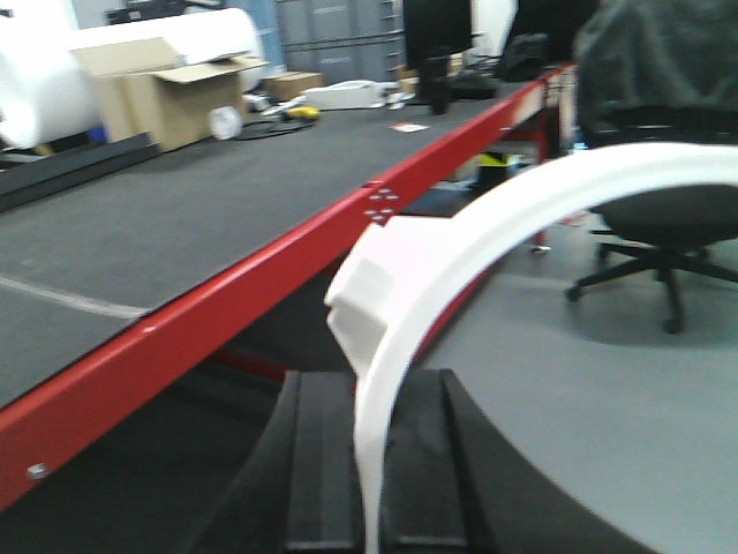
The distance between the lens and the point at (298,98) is 7.6 ft.
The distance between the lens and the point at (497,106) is 6.1 ft.
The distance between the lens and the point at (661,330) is 6.1 ft.
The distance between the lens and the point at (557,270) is 7.7 ft.
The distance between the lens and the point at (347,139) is 5.6 ft.
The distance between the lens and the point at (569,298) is 7.0 ft.
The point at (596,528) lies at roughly 0.2 ft from the camera.
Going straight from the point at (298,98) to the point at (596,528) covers 7.8 ft.
